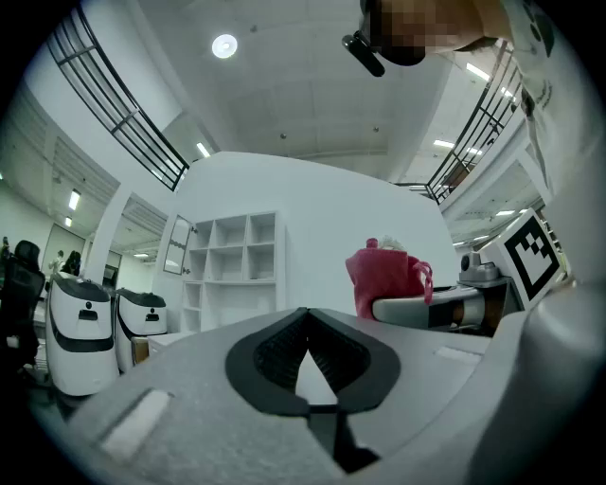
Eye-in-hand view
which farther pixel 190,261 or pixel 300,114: pixel 300,114
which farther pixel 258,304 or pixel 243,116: pixel 243,116
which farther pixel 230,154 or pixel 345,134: pixel 345,134
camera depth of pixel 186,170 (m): 2.40
